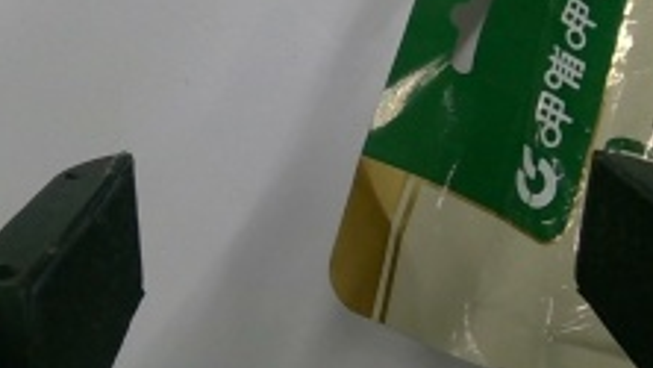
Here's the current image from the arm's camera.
[request] How far does pixel [16, 239] lie from the point of view of this shot (metres)? Number only.
[reply] 0.071
[request] hey which is further back, pixel [592, 257] or pixel [48, 169]
[reply] pixel [48, 169]
[request] Could you estimate how far pixel [195, 257] is from the camera (metres)? Number only.
[reply] 0.148
[request] Pixel [477, 42] is how far from the camera (metres)? Number only.
[reply] 0.133
[request] Let me check the distance from pixel [477, 42] to pixel [16, 239]. Answer in metres. Number only.
[reply] 0.098
[request] Find the distance between pixel [45, 4] and the camera. Answer in metres. Number only.
[reply] 0.165
